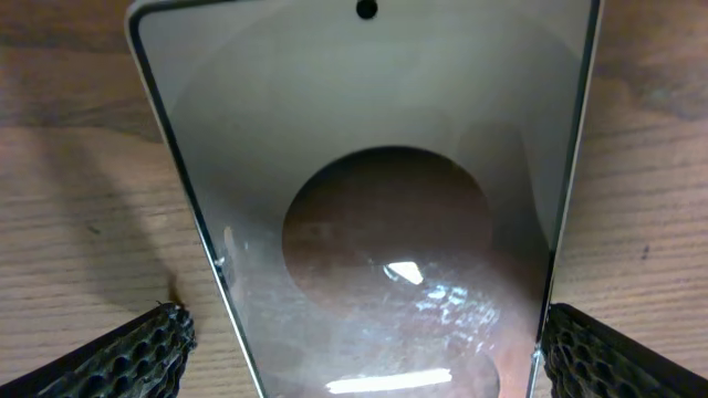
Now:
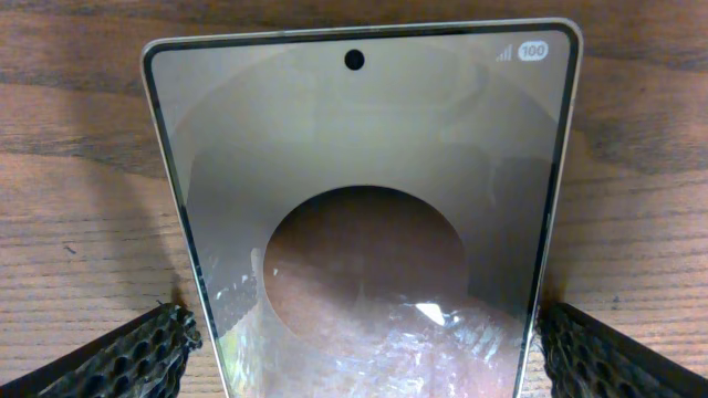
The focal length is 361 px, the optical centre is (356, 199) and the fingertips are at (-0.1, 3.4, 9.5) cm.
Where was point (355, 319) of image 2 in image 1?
[380, 285]
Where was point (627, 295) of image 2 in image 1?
[657, 244]
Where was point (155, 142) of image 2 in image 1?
[153, 118]
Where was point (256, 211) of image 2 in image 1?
[270, 185]
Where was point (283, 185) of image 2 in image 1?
[295, 154]
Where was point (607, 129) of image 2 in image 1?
[651, 76]
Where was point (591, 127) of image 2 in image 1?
[634, 74]
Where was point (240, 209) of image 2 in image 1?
[253, 184]
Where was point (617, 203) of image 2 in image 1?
[655, 153]
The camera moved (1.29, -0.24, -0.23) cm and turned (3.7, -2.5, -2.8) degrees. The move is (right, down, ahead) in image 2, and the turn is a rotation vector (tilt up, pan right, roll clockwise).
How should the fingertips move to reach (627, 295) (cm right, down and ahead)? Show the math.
Match in image 1: (657, 244)
Lens distortion: small
Without the rotation = (657, 244) rotated by (-3.7, 2.5, 2.8) degrees = (685, 286)
Parallax in x = 685 − 627 = 58 px
Pixels from centre = 685 − 356 = 329 px
Depth = (focal length × move right − pixels from centre × move ahead) / parallax = (361 × 1.29 − 329 × (-0.23)) / 58 = (465.69 − (-75.67)) / 58 = 541.36 / 58 = 9.3 cm
Right of the camera = (x − centre x) × depth / focal length = (627 − 356) × 9.3 / 361 = 7.0 cm
Down from the camera = (y − centre y) × depth / focal length = (295 − 199) × 9.3 / 361 = 2.5 cm
Offset = (right, down, depth) − fingertips = (7.0, 2.5, 9.3) − (-0.1, 3.4, 9.5) = (7.1, -0.9, -0.2) cm
Between the fingers? no
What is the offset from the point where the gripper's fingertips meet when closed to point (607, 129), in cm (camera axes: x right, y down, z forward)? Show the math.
Match in image 1: (651, 76)
Lens distortion: small
Without the rotation = (651, 76) rotated by (-3.7, 2.5, 2.8) degrees = (678, 112)
Parallax in x = 678 − 607 = 71 px
Pixels from centre = 678 − 356 = 322 px
Depth = (focal length × move right − pixels from centre × move ahead) / parallax = (361 × 1.29 − 322 × (-0.23)) / 71 = (465.69 − (-74.06)) / 71 = 539.75 / 71 = 7.6 cm
Right of the camera = (x − centre x) × depth / focal length = (607 − 356) × 7.6 / 361 = 5.3 cm
Down from the camera = (y − centre y) × depth / focal length = (129 − 199) × 7.6 / 361 = -1.5 cm
Offset = (right, down, depth) − fingertips = (5.3, -1.5, 7.6) − (-0.1, 3.4, 9.5) = (5.4, -4.9, -1.9) cm
Between the fingers? no
